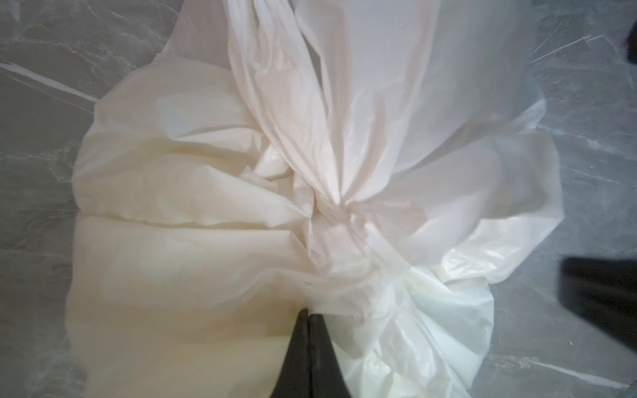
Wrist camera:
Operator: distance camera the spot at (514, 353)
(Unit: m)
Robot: About 0.197 m
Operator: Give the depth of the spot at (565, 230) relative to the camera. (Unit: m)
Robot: About 0.208 m
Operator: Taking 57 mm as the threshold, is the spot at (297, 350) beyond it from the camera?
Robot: Yes
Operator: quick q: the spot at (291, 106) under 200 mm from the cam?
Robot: Yes
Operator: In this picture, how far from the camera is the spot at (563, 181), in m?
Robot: About 0.209 m
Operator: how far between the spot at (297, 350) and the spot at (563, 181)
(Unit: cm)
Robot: About 28.3 cm
